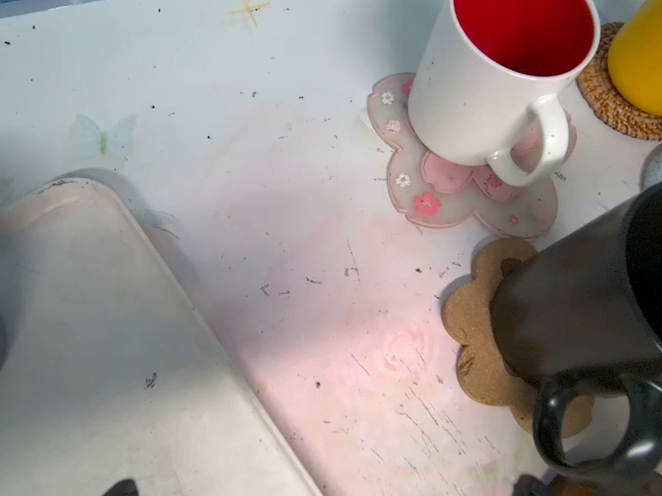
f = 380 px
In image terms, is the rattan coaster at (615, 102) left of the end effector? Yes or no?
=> No
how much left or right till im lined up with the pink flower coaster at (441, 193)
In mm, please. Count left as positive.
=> -80
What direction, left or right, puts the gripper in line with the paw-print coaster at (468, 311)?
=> right
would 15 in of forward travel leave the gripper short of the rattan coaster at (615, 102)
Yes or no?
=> No
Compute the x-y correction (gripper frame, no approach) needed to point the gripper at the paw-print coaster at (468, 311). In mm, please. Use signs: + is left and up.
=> -90, -42
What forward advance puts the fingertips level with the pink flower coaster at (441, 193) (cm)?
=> 19.2
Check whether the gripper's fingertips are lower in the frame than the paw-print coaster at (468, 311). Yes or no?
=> Yes
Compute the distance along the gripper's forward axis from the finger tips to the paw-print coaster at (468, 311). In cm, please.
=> 13.7
